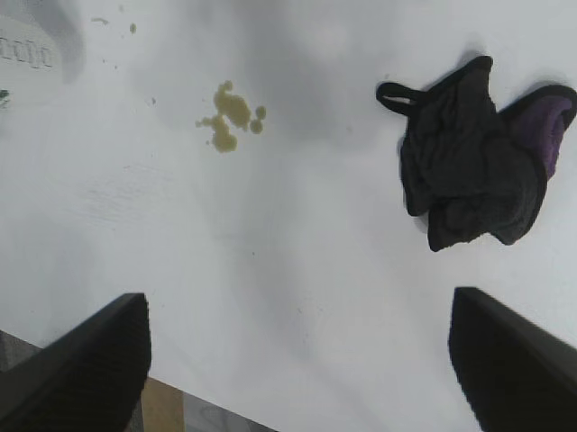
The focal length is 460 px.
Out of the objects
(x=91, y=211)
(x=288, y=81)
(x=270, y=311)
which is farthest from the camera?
(x=91, y=211)

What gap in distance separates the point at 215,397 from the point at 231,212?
17.3 cm

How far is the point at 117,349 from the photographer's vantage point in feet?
0.333

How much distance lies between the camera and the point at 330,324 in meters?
0.350

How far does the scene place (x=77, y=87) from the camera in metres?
0.401

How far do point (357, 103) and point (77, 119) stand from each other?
0.834 feet

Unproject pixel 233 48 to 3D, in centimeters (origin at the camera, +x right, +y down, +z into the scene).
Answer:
(-4.1, -11.3, 33.2)

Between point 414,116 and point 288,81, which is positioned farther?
point 288,81

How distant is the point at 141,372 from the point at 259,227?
245 mm

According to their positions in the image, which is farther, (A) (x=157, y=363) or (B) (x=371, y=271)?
(A) (x=157, y=363)

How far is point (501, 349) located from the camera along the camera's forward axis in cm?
9.6

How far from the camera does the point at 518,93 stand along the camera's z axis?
0.858 feet

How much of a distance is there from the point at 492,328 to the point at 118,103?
0.360 m

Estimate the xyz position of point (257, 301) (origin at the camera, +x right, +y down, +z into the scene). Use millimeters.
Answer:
(-28, 78, 374)

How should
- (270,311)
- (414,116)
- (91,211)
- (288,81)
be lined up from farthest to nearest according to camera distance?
(91,211) → (270,311) → (288,81) → (414,116)

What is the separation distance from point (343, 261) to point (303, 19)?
0.169 m

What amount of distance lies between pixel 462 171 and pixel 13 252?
0.451m

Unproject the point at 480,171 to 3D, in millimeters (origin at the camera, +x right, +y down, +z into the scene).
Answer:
(99, -18, 243)

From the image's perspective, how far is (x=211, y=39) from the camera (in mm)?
338

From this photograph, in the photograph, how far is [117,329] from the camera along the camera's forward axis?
0.101 metres

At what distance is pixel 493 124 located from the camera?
25.1cm

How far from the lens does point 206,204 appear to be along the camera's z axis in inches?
14.72
